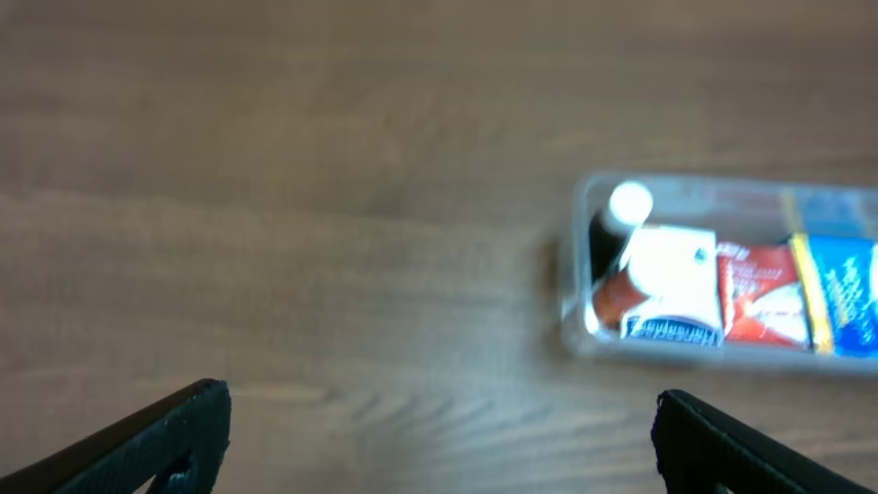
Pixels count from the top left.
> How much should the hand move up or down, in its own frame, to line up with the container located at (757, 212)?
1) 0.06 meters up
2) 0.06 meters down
2
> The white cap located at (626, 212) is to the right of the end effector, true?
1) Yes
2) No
1
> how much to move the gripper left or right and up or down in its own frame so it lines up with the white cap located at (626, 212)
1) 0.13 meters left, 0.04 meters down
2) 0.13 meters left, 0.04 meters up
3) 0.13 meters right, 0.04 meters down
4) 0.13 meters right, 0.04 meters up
3
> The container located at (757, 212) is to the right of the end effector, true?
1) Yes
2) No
1
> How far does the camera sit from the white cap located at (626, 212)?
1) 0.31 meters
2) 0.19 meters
1
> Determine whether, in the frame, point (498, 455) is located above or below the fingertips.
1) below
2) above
1
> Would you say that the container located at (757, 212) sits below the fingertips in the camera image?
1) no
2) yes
1
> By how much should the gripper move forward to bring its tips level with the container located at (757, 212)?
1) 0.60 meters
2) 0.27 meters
2
